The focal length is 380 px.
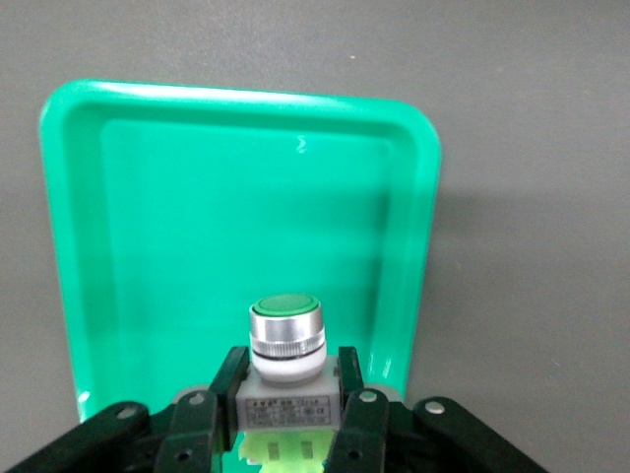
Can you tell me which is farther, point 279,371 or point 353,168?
point 353,168

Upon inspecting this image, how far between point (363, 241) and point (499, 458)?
216 mm

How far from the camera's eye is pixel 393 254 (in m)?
0.287

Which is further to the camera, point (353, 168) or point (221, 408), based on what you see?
point (353, 168)

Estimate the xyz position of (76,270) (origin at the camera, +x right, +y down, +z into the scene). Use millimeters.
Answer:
(-175, 22, 275)

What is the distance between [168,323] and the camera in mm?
318

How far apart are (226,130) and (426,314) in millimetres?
215

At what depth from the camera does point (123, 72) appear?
264 millimetres

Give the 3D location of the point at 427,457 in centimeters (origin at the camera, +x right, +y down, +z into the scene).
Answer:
(3.0, 5.9, 10.3)

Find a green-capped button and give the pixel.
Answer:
(286,340)

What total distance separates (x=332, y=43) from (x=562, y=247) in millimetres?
236

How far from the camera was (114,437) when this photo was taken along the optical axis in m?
0.099

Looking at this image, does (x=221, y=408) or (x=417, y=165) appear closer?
(x=221, y=408)

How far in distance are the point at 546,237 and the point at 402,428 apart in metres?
0.253

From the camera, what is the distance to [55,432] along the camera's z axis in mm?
352

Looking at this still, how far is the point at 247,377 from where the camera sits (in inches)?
5.65

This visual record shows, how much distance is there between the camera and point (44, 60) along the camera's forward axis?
0.859 feet

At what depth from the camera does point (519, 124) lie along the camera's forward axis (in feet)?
0.901
